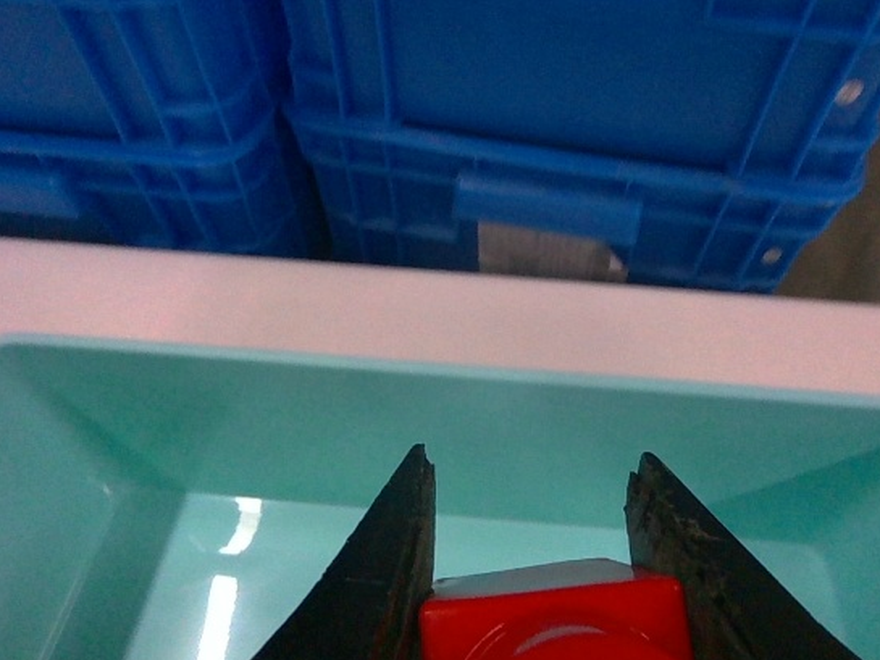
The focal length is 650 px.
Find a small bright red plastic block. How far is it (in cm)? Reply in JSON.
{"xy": [596, 626], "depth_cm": 7.2}
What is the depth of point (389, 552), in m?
0.074
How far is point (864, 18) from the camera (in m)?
0.265
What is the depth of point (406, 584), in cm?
7.2
